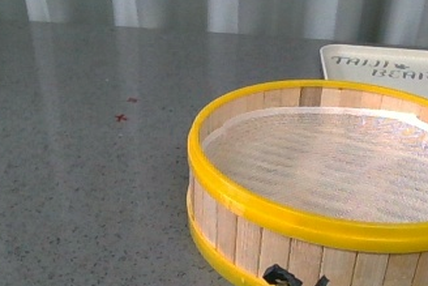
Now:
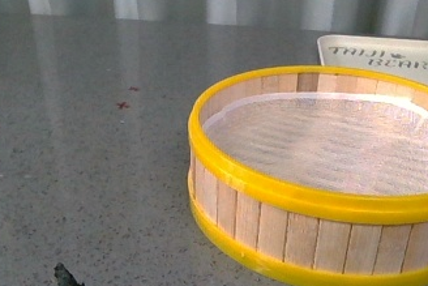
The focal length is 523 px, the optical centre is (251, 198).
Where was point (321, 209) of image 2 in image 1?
[325, 237]
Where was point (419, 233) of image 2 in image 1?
[427, 261]
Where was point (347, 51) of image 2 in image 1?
[350, 61]
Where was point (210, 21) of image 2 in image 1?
[211, 29]
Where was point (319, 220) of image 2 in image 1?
[322, 247]
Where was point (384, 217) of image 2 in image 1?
[391, 245]
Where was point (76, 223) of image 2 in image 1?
[70, 245]
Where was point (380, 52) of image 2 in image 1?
[384, 63]
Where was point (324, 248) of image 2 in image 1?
[328, 276]
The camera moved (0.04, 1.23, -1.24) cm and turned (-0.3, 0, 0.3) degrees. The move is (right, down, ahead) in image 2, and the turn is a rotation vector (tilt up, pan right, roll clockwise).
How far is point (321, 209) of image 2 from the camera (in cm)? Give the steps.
Same point in image 1: (325, 237)
Lens distortion: small
Without the rotation = (325, 237) rotated by (0.3, 0, -0.3) degrees = (325, 234)
Disparity in y = 234 - 209 = 25 px
Pixels from centre = 234 - 198 = 36 px
Depth = (focal length * move down - pixels from centre * move ahead) / disparity = (523 * 1.23 - 36 * (-1.24)) / 25 = (643.29 - (-44.64)) / 25 = 687.93 / 25 = 27.5 cm
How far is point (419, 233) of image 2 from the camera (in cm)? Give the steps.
Same point in image 1: (427, 261)
Lens distortion: small
Without the rotation = (427, 261) rotated by (0.3, 0, -0.3) degrees = (427, 257)
Disparity in y = 257 - 233 = 24 px
Pixels from centre = 257 - 198 = 59 px
Depth = (focal length * move down - pixels from centre * move ahead) / disparity = (523 * 1.23 - 59 * (-1.24)) / 24 = (643.29 - (-73.16)) / 24 = 716.45 / 24 = 29.9 cm
